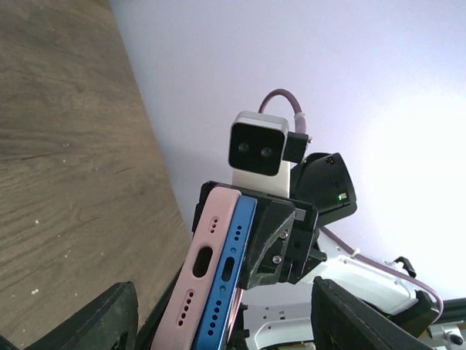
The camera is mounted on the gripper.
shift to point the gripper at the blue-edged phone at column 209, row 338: 0.005 m left; 0.010 m down
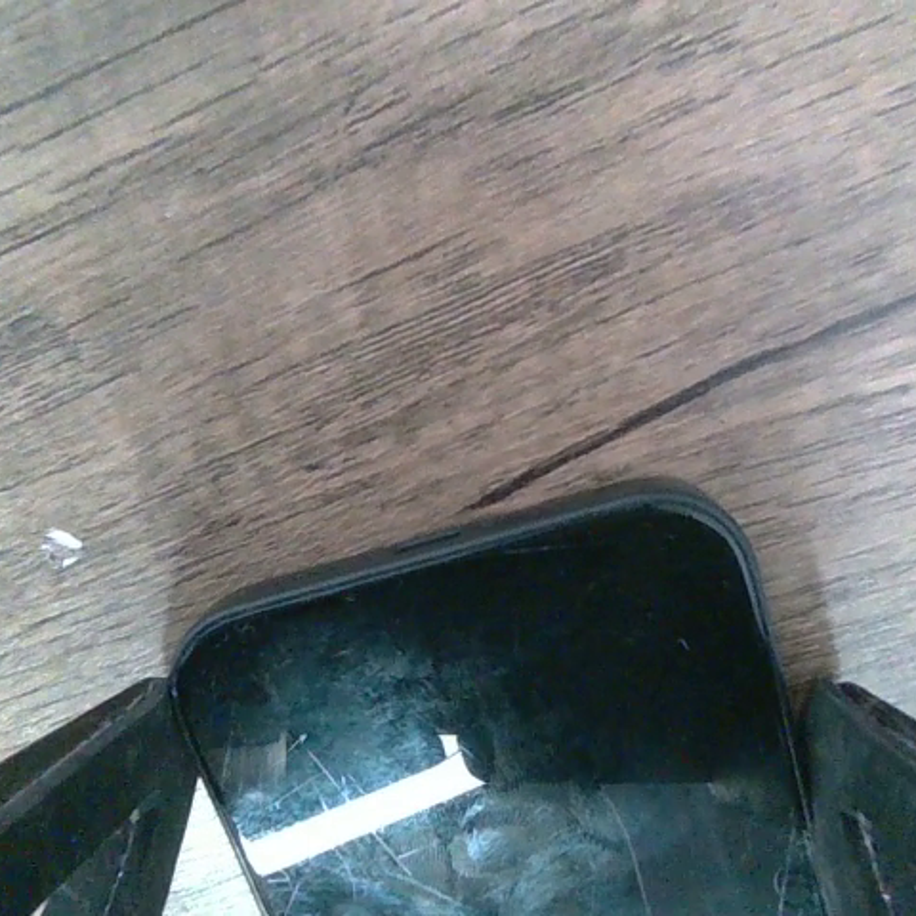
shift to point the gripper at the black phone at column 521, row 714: 0.003 m right; 0.006 m up
